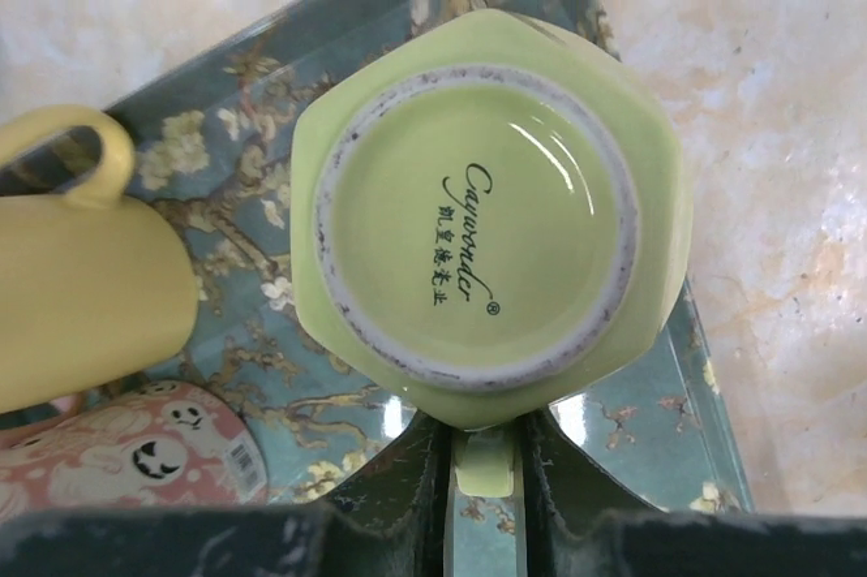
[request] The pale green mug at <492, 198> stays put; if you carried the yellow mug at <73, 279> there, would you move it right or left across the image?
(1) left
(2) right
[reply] 2
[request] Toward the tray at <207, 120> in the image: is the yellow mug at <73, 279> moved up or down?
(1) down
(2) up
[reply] 2
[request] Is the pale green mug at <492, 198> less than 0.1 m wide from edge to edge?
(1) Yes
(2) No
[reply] 1
